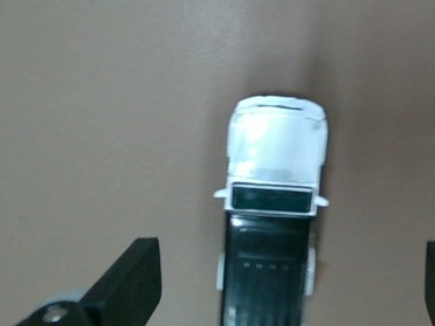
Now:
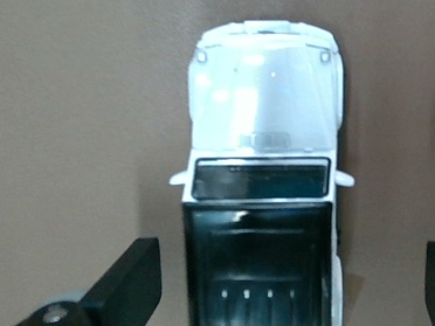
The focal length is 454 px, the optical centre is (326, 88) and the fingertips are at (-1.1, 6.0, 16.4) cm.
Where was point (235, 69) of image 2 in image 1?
[259, 129]
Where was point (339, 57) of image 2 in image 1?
[325, 123]
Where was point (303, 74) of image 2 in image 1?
[301, 135]
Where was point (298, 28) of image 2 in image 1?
[301, 104]
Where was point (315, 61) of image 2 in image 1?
[309, 128]
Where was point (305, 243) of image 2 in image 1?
[296, 238]
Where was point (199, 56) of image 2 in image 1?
[236, 118]
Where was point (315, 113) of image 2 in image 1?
[306, 159]
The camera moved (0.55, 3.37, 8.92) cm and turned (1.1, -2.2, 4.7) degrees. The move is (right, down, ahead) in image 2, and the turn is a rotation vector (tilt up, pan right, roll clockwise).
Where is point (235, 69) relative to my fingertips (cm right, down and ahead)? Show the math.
Match in image 1: (259, 129)
Lens distortion: small
Without the rotation = (259, 129) rotated by (-1.1, 2.2, -4.7) degrees = (281, 142)
Parallax in y = 142 − 69 = 73 px
Pixels from centre = 142 − 88 = 54 px
Depth = (focal length × move down − pixels from centre × move ahead) / parallax = (454 × 3.37 − 54 × 8.92) / 73 = (1529.98 − 481.68) / 73 = 1048.3 / 73 = 14.4 cm
Right of the camera = (x − centre x) × depth / focal length = (235 − 326) × 14.4 / 454 = -2.9 cm
Down from the camera = (y − centre y) × depth / focal length = (69 − 88) × 14.4 / 454 = -0.6 cm
From the fingertips = (right, down, depth) − fingertips = (-2.9, -0.6, 14.4) − (-1.1, 6.0, 16.4) = (-1.8, -6.6, -2.0) cm
Between the fingers? no
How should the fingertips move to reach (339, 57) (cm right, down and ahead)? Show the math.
Match in image 1: (325, 123)
Lens distortion: small
Without the rotation = (325, 123) rotated by (-1.1, 2.2, -4.7) degrees = (346, 131)
Parallax in y = 131 − 57 = 74 px
Pixels from centre = 131 − 88 = 43 px
Depth = (focal length × move down − pixels from centre × move ahead) / parallax = (454 × 3.37 − 43 × 8.92) / 74 = (1529.98 − 383.56) / 74 = 1146.42 / 74 = 15.5 cm
Right of the camera = (x − centre x) × depth / focal length = (339 − 326) × 15.5 / 454 = 0.4 cm
Down from the camera = (y − centre y) × depth / focal length = (57 − 88) × 15.5 / 454 = -1.1 cm
From the fingertips = (right, down, depth) − fingertips = (0.4, -1.1, 15.5) − (-1.1, 6.0, 16.4) = (1.5, -7.1, -0.9) cm
Between the fingers? no
